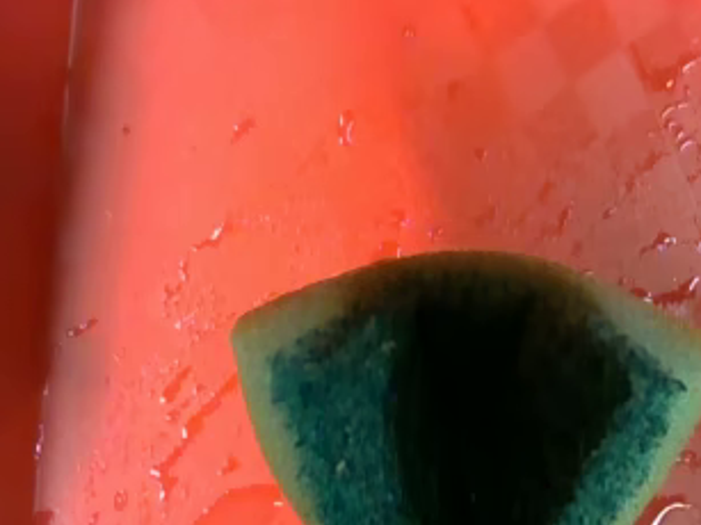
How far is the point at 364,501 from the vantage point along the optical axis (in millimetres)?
73

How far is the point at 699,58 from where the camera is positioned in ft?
0.449

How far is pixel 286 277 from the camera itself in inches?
5.39

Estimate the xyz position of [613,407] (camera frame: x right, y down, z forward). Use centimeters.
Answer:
(2.7, 1.5, 7.3)

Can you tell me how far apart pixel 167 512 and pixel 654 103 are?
0.122m

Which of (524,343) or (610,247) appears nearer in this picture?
(524,343)

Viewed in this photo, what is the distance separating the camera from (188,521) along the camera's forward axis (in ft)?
0.483

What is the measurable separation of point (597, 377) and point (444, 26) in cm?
7.7

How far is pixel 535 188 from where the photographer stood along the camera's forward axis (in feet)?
0.456

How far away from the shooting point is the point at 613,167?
14.0 cm

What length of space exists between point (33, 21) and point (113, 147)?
0.068 feet

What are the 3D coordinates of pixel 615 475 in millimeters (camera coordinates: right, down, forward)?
(27, 22, 71)

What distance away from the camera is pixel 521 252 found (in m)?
0.142

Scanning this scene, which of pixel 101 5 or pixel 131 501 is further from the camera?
pixel 131 501

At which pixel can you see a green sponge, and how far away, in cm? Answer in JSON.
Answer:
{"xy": [482, 427], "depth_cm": 7.5}

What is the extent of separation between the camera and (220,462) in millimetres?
145

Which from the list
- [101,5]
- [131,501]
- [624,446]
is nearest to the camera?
[624,446]

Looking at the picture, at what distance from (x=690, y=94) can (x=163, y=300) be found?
0.106 metres
